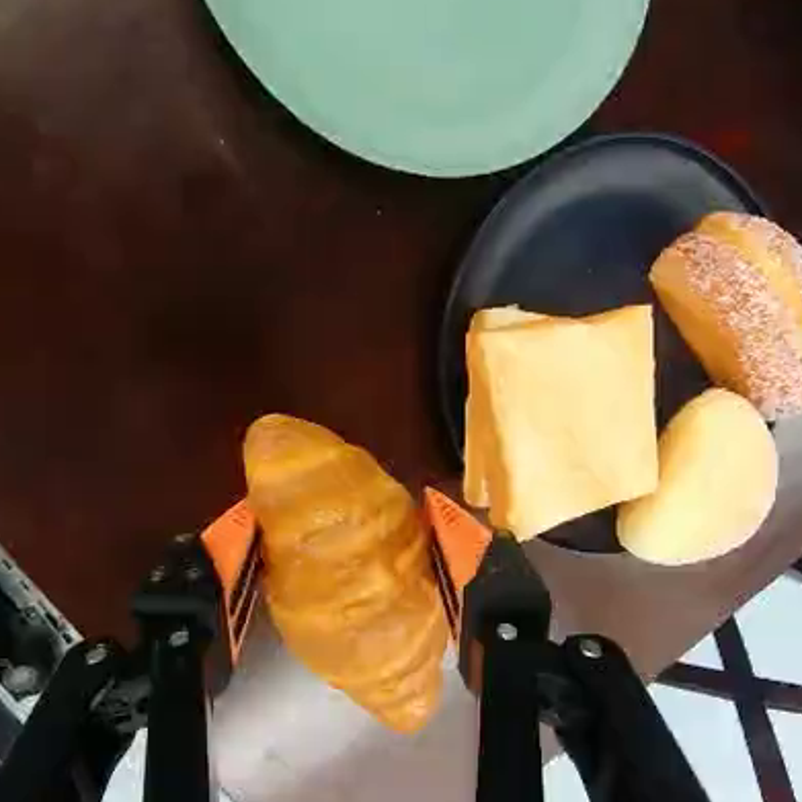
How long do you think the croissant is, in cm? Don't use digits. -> Eleven centimetres
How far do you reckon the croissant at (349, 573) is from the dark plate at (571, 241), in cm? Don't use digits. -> Twenty-four centimetres
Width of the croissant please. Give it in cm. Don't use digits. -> Six centimetres
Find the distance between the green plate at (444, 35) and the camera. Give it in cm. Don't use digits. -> Twenty-five centimetres
